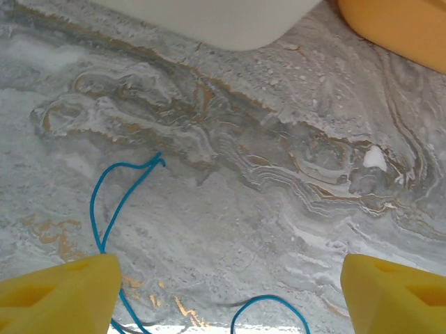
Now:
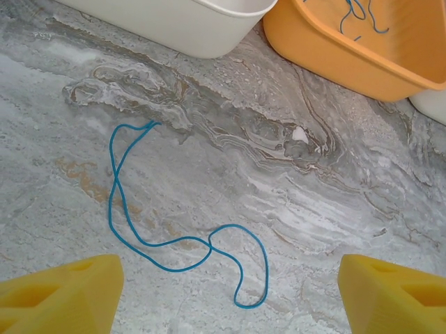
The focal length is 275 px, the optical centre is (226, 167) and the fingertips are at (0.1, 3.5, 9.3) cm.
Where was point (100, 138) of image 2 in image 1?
[85, 184]
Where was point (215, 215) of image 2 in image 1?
[244, 284]
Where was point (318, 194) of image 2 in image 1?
[393, 245]
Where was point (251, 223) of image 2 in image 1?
[294, 291]
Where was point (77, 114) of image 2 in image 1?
[52, 150]
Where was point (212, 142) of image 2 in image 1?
[246, 179]
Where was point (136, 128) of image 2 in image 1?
[135, 165]
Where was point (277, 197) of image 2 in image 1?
[332, 253]
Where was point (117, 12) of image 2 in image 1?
out of view
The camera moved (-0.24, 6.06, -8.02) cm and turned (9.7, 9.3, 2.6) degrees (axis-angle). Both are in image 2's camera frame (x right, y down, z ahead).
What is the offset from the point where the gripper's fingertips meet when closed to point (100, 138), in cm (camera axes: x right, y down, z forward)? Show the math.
Match in image 1: (85, 184)
Lens distortion: small
With the camera's turn undone = (85, 184) rotated by (-9.7, -9.3, -2.6) degrees = (20, 245)
Shift in y = 245 − 138 = 107 px
Pixels from centre = 245 − 167 = 78 px
Depth = (focal length × move down − pixels from centre × move ahead) ÷ shift = (275 × 6.06 − 78 × (-8.02)) ÷ 107 = (1666.5 − (-625.56)) ÷ 107 = 2292.06 ÷ 107 = 21.4 cm
Right of the camera = (x − centre x) × depth ÷ focal length = (100 − 226) × 21.4 ÷ 275 = -9.8 cm
Down from the camera = (y − centre y) × depth ÷ focal length = (138 − 167) × 21.4 ÷ 275 = -2.3 cm
From the fingertips = (right, down, depth) − fingertips = (-9.8, -2.3, 21.4) − (0.1, 3.5, 9.3) = (-9.9, -5.8, 12.1) cm
Is that point where the fingertips would close? no
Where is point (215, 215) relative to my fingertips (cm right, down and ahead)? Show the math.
Match in image 1: (244, 284)
Lens distortion: small
With the camera's turn undone = (244, 284) rotated by (-9.7, -9.3, -2.6) degrees = (206, 344)
Shift in y = 344 − 215 = 129 px
Pixels from centre = 344 − 167 = 177 px
Depth = (focal length × move down − pixels from centre × move ahead) ÷ shift = (275 × 6.06 − 177 × (-8.02)) ÷ 129 = (1666.5 − (-1419.54)) ÷ 129 = 3086.04 ÷ 129 = 23.9 cm
Right of the camera = (x − centre x) × depth ÷ focal length = (215 − 226) × 23.9 ÷ 275 = -1.0 cm
Down from the camera = (y − centre y) × depth ÷ focal length = (215 − 167) × 23.9 ÷ 275 = 4.2 cm
From the fingertips = (right, down, depth) − fingertips = (-1.0, 4.2, 23.9) − (0.1, 3.5, 9.3) = (-1.1, 0.7, 14.6) cm
Is that point where the fingertips would close? no
